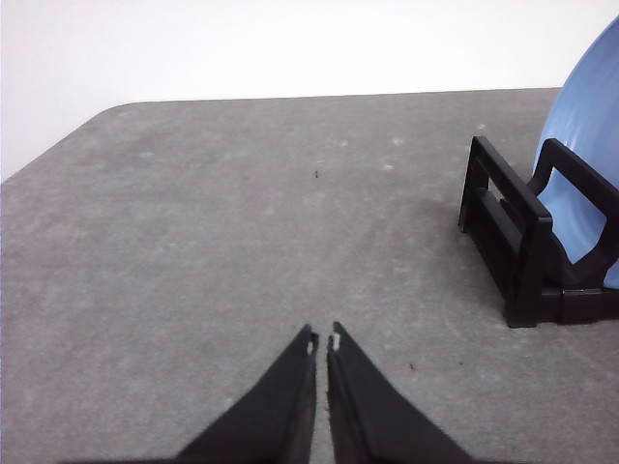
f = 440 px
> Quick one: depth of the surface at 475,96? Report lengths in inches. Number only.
25.9
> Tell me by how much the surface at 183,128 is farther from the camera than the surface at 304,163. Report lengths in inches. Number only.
4.6
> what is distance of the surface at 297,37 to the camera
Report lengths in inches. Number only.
26.0
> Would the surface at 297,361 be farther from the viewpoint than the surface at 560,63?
No
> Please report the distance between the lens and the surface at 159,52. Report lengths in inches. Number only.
26.8
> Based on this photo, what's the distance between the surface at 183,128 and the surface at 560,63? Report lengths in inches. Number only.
22.1
